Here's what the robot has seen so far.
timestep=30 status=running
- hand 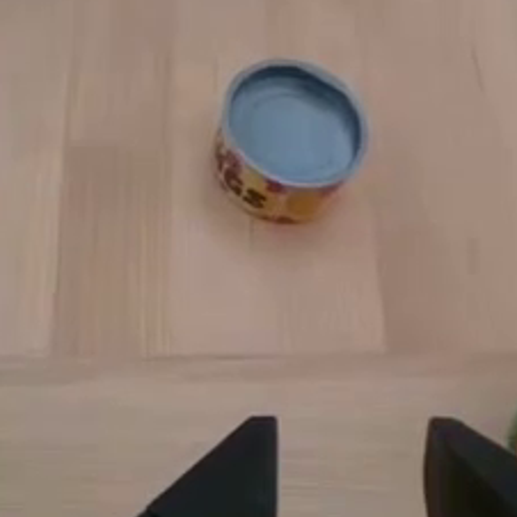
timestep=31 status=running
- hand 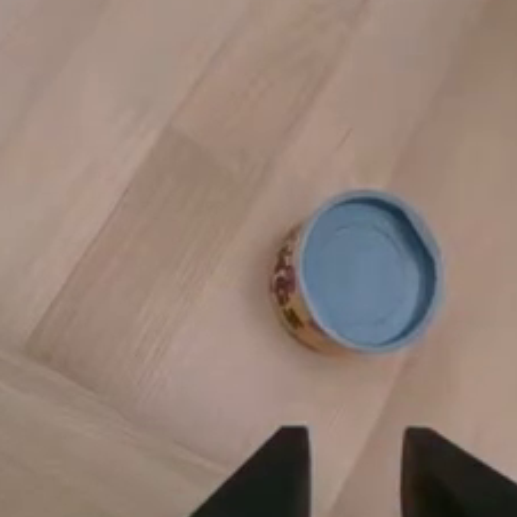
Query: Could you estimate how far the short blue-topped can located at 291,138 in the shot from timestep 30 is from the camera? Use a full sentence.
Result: The short blue-topped can located at 291,138 in the shot from timestep 30 appears at a camera distance of 0.320 metres.
